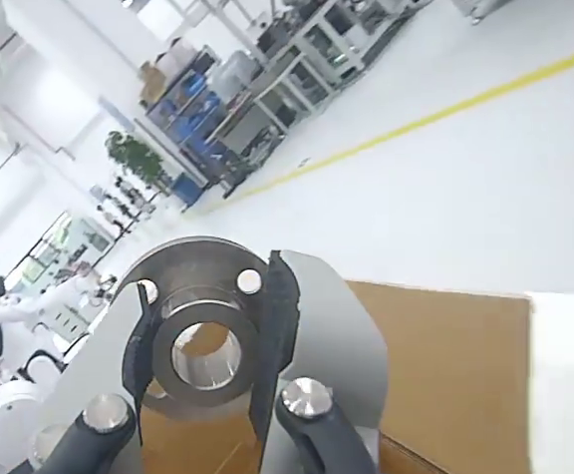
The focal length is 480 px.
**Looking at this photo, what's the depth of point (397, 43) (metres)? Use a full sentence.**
The range from the camera to point (397, 43) is 4.92 m.

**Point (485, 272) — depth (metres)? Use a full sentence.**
Measured from the camera, point (485, 272) is 1.66 m away.

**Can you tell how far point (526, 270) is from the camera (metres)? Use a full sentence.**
In camera coordinates, point (526, 270) has a depth of 1.54 m.

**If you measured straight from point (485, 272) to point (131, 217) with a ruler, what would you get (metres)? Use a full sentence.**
Taking depth into account, point (485, 272) and point (131, 217) are 5.82 m apart.

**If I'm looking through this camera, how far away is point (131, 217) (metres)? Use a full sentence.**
The range from the camera to point (131, 217) is 6.69 m.

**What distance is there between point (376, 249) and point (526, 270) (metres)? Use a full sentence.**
The distance from point (376, 249) to point (526, 270) is 0.85 m.

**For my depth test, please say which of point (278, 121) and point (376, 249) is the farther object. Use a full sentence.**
Of point (278, 121) and point (376, 249), the camera is farther from point (278, 121).

